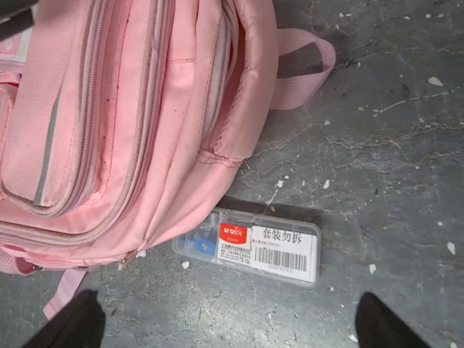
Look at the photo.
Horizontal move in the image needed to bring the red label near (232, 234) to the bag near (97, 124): left.
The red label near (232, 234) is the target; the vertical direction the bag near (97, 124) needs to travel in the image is down.
